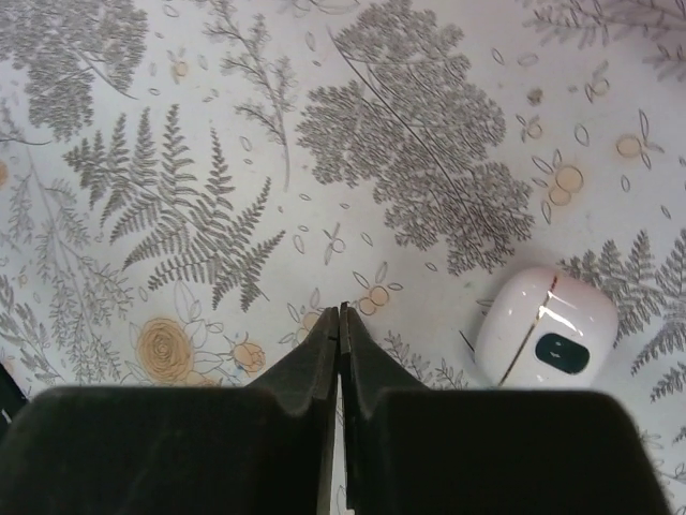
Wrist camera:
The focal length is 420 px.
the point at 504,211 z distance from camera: 18.1 centimetres.
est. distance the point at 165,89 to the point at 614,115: 22.0 centimetres.
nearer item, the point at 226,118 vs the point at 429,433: The point at 429,433.
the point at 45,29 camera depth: 25.7 centimetres.
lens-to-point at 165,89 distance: 23.2 centimetres.
